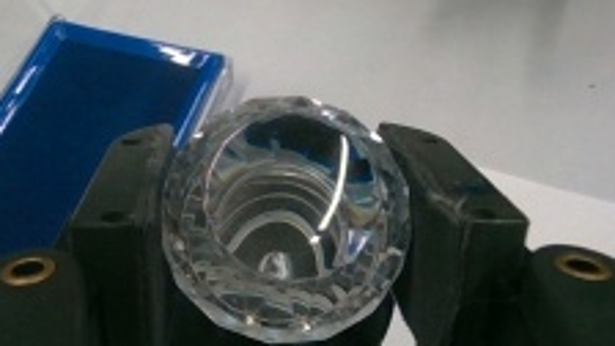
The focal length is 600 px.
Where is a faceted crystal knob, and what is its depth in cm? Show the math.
Location: (286, 204)
Endpoints: (285, 100), (285, 341)
Size in pixels = 341 - 100 = 241 px
Actual size ≈ 3.9 cm
Depth = focal length * actual size / size in pixels = 600 * 3.9 / 241 = 9.7 cm
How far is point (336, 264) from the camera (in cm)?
9.7
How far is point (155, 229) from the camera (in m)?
0.088
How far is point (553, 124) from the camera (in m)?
0.244
